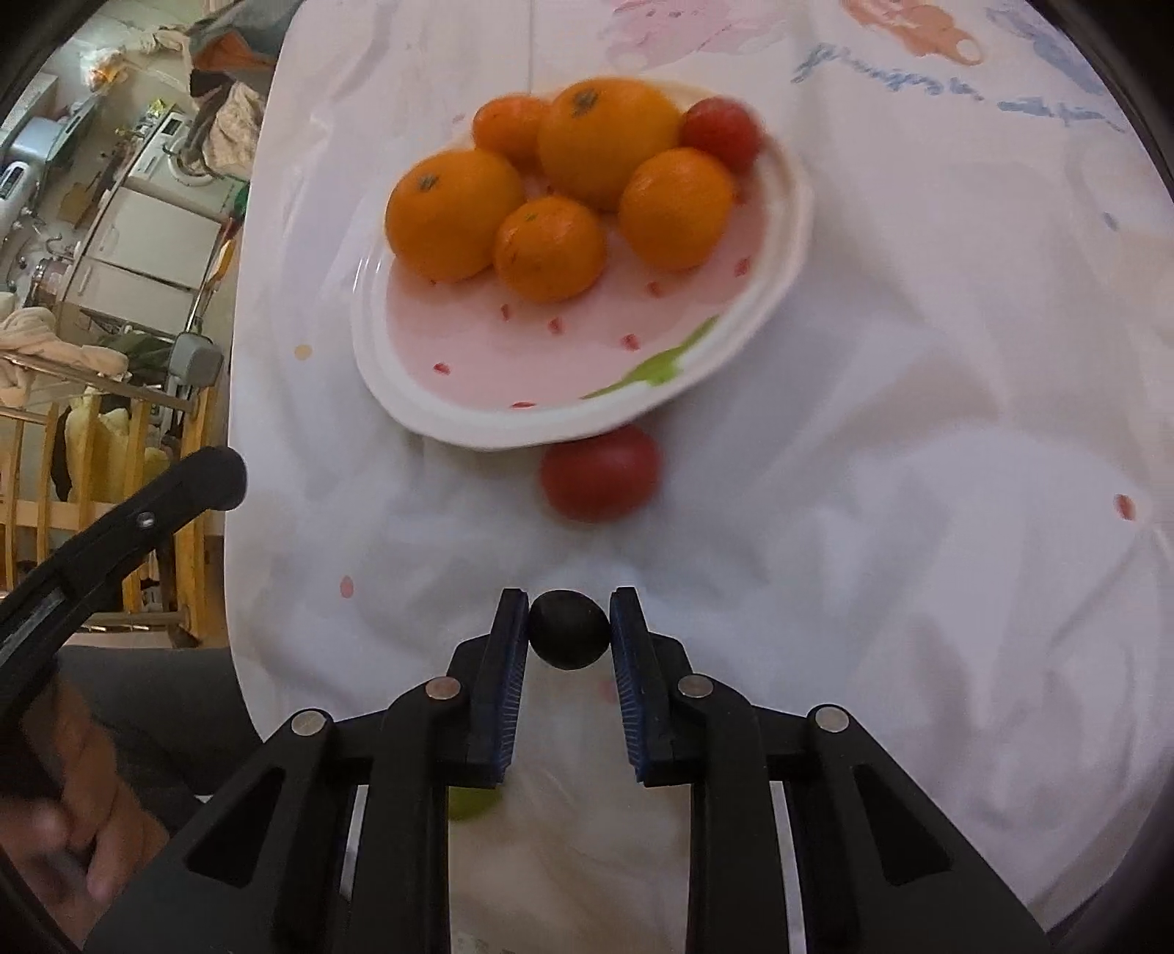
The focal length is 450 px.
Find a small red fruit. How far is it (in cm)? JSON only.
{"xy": [723, 133], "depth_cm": 11.4}
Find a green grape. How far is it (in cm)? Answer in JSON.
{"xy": [469, 804], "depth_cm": 13.0}
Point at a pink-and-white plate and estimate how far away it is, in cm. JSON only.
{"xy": [410, 397], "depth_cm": 16.3}
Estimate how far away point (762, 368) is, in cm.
13.2
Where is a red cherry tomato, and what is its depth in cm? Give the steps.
Position in the image: (599, 474)
Edges: (544, 494), (661, 462)
Size in pixels = √((661 − 544)² + (494 − 462)²) = 121 px
Actual size ≈ 3.8 cm
Distance from the camera = focal length × actual size / size in pixels = 450 × 3.8 / 121 = 14.1 cm
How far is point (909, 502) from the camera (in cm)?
10.9
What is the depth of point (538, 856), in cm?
12.6
